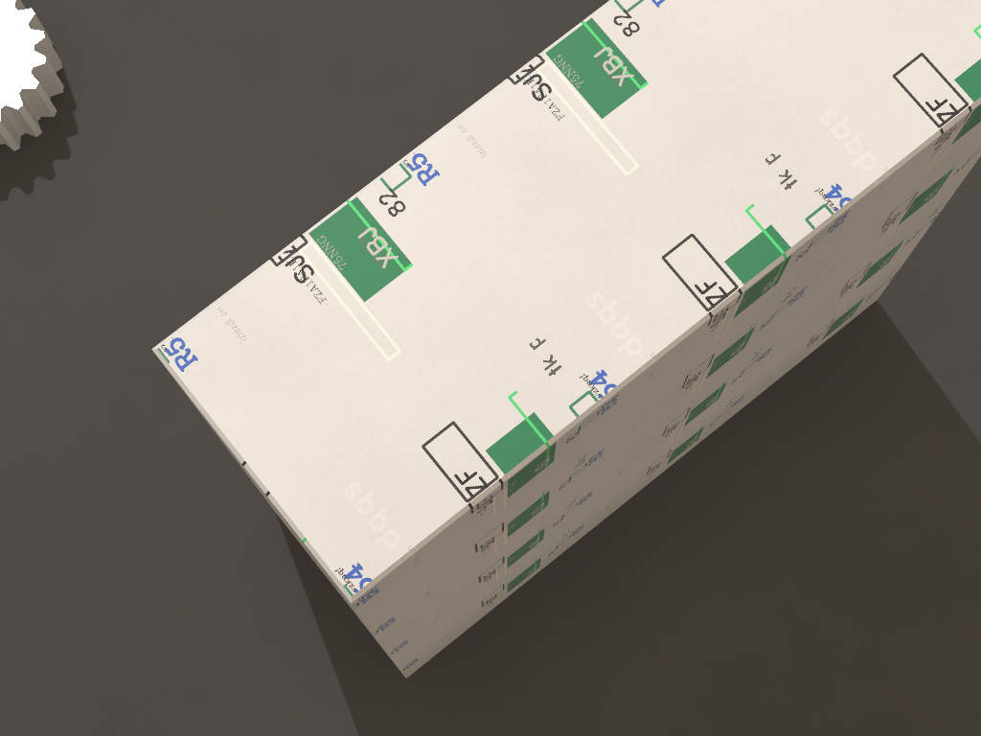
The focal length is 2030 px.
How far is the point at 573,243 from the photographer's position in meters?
0.363

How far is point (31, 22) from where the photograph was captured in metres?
0.561

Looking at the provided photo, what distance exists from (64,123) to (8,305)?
5.5cm

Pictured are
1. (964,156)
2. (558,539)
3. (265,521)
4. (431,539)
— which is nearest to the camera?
(431,539)

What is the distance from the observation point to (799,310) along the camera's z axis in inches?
17.69

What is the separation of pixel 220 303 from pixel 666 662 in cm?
22.5

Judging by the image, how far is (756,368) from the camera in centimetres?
49.2

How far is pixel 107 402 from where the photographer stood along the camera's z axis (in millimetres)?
560

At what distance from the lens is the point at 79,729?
541 millimetres

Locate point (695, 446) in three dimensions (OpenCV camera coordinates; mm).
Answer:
(56, 21, 554)

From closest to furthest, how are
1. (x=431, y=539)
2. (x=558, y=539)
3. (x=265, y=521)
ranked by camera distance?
(x=431, y=539) < (x=558, y=539) < (x=265, y=521)

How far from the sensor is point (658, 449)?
494mm

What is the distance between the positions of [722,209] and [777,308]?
2.31 inches

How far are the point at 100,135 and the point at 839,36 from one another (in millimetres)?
270

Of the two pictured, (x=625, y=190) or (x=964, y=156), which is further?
(x=964, y=156)

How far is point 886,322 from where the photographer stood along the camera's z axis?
563 millimetres

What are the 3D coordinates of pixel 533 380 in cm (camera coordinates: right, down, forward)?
(0.8, 0.2, 35.8)

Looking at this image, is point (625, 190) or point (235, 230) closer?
point (625, 190)

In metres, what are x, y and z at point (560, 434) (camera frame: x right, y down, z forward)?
(0.012, 0.012, 0.356)

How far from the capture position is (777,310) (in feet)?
1.380

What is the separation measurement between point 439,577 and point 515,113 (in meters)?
0.097

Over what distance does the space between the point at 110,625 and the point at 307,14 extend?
0.182 meters

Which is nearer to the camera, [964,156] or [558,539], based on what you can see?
[964,156]
